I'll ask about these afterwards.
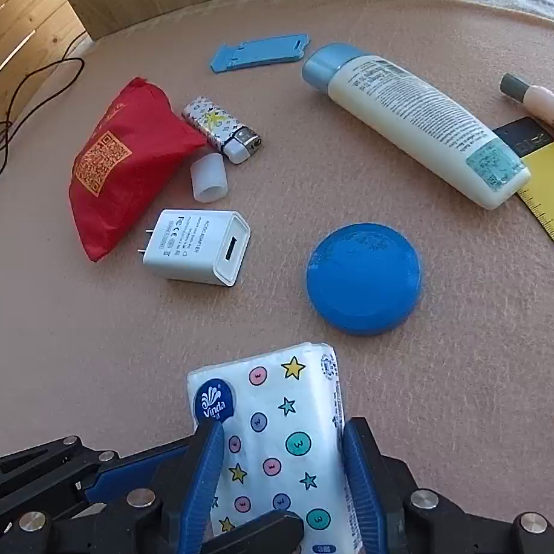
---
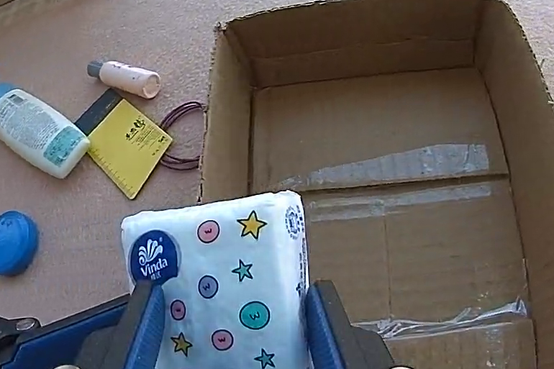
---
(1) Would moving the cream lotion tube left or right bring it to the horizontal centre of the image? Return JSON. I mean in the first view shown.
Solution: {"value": "left"}
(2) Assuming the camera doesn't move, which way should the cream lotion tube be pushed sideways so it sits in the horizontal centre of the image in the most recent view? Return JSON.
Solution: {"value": "right"}
